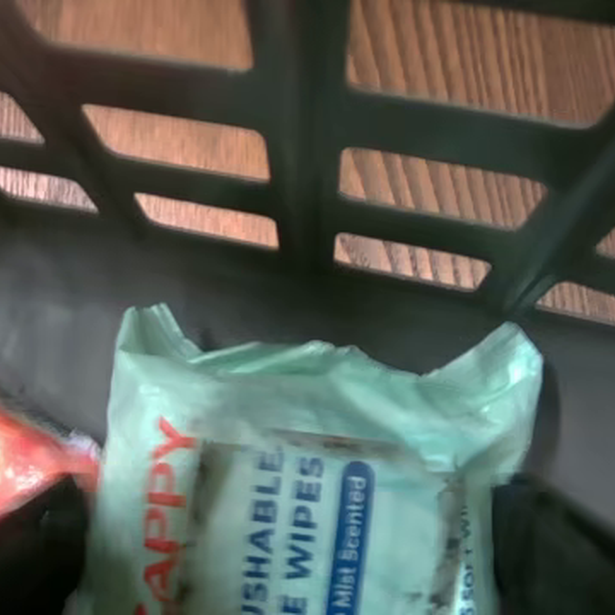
As shown by the wrist cam, the gripper reaches the wipes pack in aim by moving up.
